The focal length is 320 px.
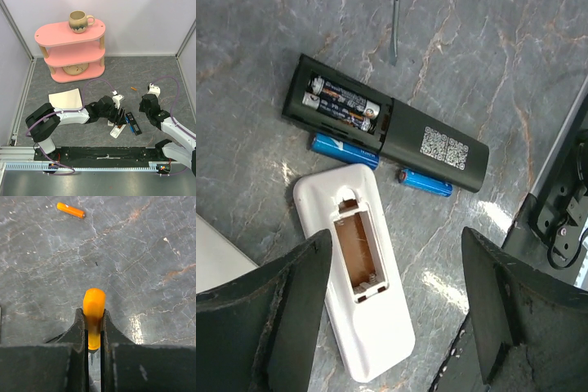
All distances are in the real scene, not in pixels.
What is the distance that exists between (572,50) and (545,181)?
14.6cm

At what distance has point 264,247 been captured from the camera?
0.181 meters

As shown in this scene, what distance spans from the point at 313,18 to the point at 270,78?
0.048 m

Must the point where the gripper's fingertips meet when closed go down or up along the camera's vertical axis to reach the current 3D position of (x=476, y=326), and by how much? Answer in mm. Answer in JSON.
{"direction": "down", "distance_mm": 29}

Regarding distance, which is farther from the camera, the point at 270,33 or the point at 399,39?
the point at 399,39

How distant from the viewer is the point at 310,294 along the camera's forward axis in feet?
0.382

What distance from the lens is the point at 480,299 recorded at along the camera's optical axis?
0.372 ft

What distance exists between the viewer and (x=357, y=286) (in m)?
0.192

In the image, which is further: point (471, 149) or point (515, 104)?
point (515, 104)

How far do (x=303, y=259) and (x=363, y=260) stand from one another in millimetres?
88

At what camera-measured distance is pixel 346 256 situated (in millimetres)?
188

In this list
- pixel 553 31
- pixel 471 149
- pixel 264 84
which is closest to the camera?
pixel 264 84

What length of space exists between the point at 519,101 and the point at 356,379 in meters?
0.258

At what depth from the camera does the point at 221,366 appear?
2.43 inches

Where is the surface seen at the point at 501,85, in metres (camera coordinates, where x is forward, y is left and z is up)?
(0.275, -0.096, 0.096)

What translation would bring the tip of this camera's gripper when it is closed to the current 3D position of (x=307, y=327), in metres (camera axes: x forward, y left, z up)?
(-0.037, 0.031, -0.026)

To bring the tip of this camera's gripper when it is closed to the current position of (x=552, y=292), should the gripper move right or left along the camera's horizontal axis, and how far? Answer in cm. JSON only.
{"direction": "right", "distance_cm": 3.8}

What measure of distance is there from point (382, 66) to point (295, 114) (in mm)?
74

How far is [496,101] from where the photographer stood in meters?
0.271

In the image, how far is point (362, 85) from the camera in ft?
0.653

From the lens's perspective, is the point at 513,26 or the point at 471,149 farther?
the point at 513,26

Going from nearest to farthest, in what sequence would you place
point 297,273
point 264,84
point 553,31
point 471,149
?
point 297,273, point 264,84, point 471,149, point 553,31

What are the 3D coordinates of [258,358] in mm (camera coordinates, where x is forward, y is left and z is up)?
(74, 31, -38)

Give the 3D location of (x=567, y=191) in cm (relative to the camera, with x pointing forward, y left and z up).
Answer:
(30.8, -17.2, 0.4)

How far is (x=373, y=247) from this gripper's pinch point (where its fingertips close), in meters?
0.048

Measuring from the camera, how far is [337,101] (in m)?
0.190

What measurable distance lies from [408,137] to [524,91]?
0.148 meters
